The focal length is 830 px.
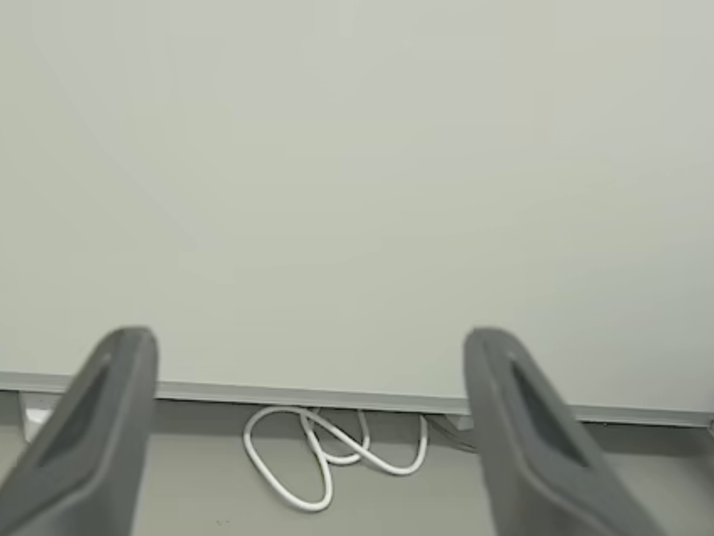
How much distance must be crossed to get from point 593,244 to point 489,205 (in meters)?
0.116

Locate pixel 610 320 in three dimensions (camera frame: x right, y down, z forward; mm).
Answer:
(258, 53, 837)

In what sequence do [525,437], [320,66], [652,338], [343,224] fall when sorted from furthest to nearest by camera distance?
[652,338]
[343,224]
[320,66]
[525,437]

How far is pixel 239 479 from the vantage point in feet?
2.666

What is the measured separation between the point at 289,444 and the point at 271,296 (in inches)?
7.49

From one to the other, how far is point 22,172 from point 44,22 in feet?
0.419

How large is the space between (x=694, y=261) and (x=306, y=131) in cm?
40.8

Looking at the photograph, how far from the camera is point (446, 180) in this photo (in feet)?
2.420

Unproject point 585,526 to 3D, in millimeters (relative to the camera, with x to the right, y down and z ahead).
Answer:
(19, 22, 68)

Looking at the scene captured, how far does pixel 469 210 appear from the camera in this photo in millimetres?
754

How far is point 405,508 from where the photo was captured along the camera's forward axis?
2.668ft

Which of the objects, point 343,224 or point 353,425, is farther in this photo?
point 353,425

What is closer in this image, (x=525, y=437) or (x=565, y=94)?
(x=525, y=437)

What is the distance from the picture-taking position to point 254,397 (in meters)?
0.822

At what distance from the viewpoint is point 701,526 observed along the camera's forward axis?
34.06 inches

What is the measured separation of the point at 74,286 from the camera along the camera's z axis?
29.14 inches

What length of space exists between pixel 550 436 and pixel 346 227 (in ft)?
2.198

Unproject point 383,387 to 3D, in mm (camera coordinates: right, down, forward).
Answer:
(28, 123, 841)

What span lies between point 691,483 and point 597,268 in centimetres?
30.7

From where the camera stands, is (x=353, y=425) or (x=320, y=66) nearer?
(x=320, y=66)

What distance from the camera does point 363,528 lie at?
0.782 meters

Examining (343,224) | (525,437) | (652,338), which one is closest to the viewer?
(525,437)

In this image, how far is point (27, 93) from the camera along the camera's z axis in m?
0.653
